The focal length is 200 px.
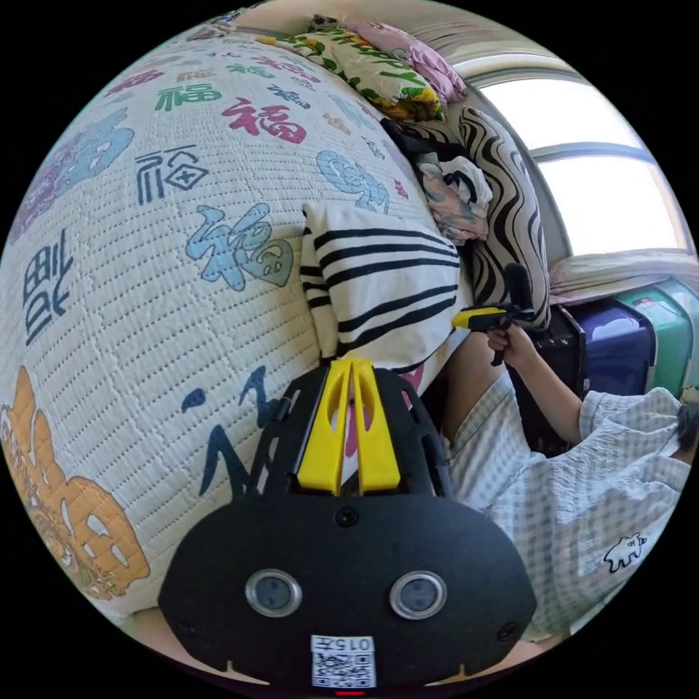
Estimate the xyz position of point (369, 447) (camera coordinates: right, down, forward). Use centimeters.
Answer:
(0.6, 3.4, 7.1)

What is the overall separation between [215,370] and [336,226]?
141 millimetres

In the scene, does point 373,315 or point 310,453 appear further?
point 373,315

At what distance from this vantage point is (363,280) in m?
0.16

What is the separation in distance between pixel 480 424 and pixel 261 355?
416mm

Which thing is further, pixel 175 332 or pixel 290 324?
pixel 290 324

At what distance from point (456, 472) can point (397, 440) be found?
0.35 meters

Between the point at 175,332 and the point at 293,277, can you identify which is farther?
the point at 293,277

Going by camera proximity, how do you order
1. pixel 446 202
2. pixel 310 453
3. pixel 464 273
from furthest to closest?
pixel 464 273 > pixel 446 202 > pixel 310 453

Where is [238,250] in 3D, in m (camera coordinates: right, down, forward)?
(-0.087, -0.079, 0.127)

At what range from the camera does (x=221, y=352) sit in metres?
0.12

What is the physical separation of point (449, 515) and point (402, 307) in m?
0.17

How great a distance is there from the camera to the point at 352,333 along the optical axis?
0.16 m

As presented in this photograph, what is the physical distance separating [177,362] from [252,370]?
52mm

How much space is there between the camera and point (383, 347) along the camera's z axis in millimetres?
183

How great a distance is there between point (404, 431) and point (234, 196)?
20.6 centimetres

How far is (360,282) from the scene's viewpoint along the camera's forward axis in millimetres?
157

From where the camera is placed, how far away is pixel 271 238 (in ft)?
0.48

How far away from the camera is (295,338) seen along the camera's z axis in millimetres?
161

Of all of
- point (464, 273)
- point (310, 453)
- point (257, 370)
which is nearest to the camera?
point (310, 453)

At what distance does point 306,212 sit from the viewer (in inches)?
5.81

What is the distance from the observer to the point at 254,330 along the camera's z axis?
13.6cm

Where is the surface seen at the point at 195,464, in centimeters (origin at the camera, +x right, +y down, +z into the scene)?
(-10.2, 7.0, 9.6)
